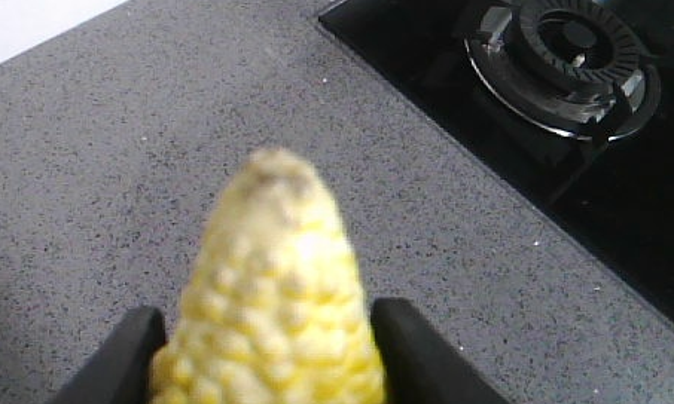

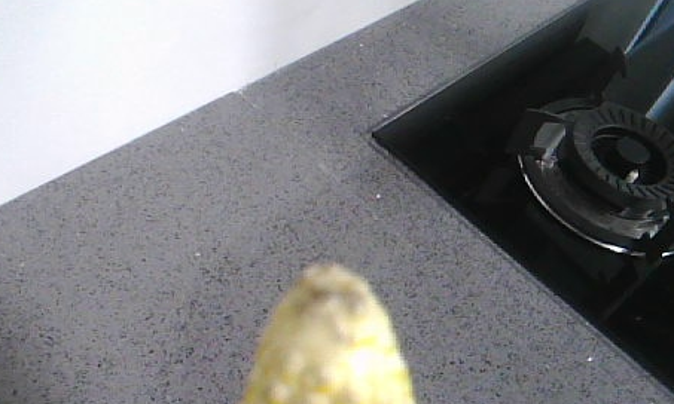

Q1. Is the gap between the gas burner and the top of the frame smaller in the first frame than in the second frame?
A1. yes

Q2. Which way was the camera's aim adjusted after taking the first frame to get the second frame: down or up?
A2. up

